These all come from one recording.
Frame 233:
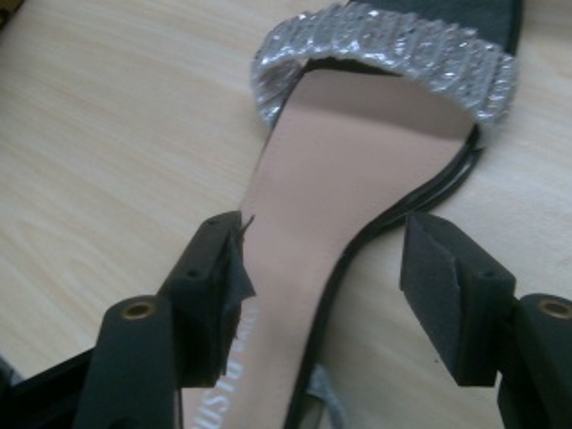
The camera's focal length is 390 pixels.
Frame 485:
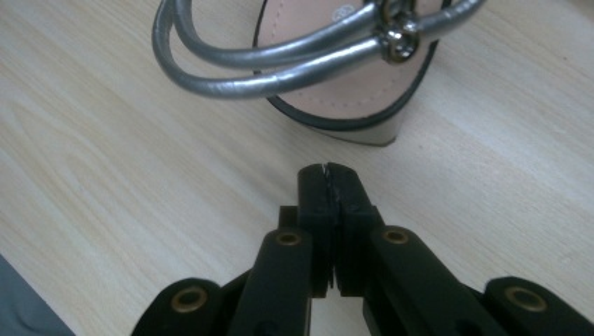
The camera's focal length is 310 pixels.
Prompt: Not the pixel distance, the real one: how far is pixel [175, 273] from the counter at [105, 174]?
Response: 0.06 m

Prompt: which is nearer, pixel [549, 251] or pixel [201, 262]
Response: Pixel [549, 251]

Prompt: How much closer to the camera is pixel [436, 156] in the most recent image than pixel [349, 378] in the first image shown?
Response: 0.03 m

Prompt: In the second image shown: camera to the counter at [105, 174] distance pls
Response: 0.16 m

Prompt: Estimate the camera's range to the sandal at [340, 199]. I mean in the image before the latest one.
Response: 0.16 m

